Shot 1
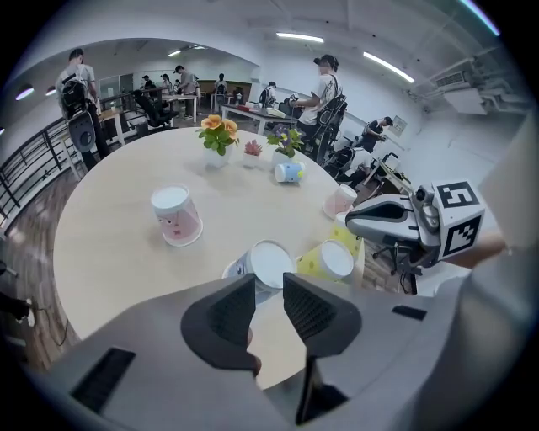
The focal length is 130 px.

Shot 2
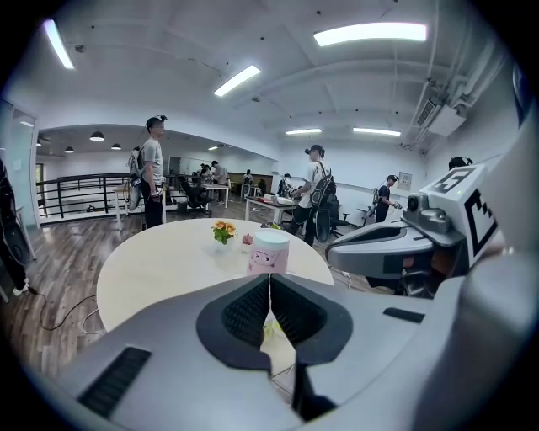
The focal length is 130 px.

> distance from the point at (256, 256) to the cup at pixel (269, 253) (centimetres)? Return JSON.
{"estimate_cm": 1.9}
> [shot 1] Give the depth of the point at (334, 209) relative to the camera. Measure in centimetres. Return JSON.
{"estimate_cm": 31.7}
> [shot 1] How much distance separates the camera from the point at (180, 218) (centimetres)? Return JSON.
{"estimate_cm": 15.4}
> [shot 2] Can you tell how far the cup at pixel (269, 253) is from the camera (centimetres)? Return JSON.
{"estimate_cm": 16.1}
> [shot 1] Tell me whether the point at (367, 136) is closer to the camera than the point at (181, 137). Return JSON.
{"estimate": false}
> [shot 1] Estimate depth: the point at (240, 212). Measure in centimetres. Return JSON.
{"estimate_cm": 26.9}
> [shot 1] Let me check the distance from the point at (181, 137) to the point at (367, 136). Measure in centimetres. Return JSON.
{"estimate_cm": 341.1}
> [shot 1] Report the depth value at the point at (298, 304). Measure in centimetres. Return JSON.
{"estimate_cm": 8.2}
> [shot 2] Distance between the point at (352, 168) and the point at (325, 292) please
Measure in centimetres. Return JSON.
{"estimate_cm": 494.1}
